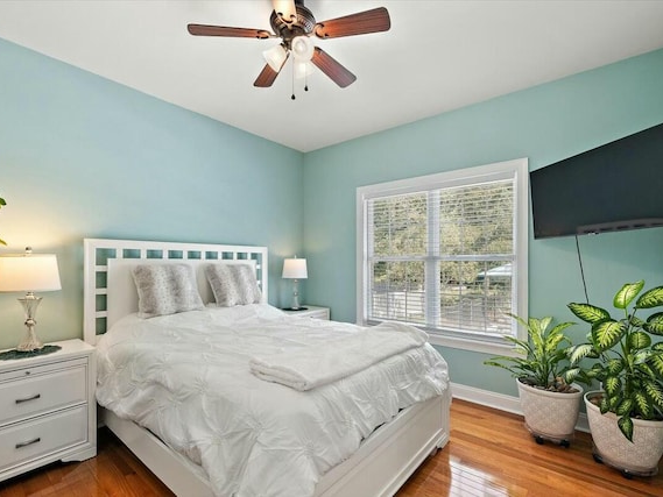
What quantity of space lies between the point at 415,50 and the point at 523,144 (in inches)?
49.9

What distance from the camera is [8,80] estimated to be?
92.7 inches

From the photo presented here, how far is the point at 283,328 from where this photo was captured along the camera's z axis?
8.43 ft

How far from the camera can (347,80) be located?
2.19 metres

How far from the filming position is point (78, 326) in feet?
8.54

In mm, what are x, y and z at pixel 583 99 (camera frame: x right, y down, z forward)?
(1950, -1155, 2549)

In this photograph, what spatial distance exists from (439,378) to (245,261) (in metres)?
2.26

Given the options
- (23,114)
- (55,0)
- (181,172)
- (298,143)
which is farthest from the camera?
(298,143)

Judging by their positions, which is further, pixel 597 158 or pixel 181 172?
pixel 181 172

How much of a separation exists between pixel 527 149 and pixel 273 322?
2578 mm

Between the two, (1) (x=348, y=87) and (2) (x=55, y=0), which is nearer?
(2) (x=55, y=0)

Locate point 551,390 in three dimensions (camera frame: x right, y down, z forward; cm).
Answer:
(155, 100, 233)

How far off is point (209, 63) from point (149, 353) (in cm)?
207

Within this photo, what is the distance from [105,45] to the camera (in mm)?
2366

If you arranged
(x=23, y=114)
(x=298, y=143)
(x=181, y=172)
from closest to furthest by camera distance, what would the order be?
(x=23, y=114) → (x=181, y=172) → (x=298, y=143)

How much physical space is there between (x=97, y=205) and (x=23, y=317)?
0.92 metres

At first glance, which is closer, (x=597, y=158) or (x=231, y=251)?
(x=597, y=158)

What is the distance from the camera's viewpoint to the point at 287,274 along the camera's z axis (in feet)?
13.0

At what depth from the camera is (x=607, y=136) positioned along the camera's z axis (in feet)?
8.00

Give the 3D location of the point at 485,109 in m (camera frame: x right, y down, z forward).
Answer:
(1.41, -1.27, 3.03)

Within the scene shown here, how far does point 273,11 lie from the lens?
6.09ft

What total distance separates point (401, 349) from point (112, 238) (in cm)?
244

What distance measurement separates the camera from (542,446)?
90.0 inches
